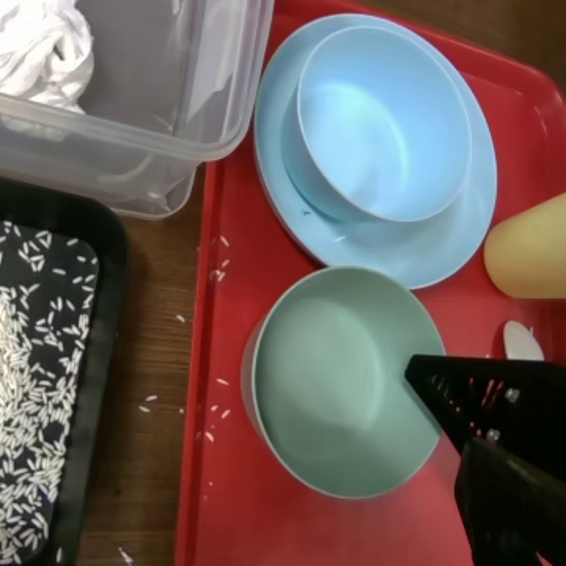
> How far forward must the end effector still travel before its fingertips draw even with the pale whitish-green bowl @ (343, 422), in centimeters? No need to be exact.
17
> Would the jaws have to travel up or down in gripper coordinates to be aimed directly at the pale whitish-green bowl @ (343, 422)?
down
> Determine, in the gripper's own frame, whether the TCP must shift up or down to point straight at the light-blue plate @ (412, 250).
down
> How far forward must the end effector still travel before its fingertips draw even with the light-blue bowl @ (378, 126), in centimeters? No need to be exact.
29
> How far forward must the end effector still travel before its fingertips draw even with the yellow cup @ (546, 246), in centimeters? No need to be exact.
22
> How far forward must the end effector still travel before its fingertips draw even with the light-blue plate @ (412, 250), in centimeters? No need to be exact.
24
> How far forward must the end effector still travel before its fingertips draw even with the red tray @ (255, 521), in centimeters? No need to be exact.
13
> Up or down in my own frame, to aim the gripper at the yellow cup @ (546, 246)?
down
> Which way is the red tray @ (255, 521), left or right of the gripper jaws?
right
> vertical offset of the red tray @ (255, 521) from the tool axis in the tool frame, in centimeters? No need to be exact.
down 17
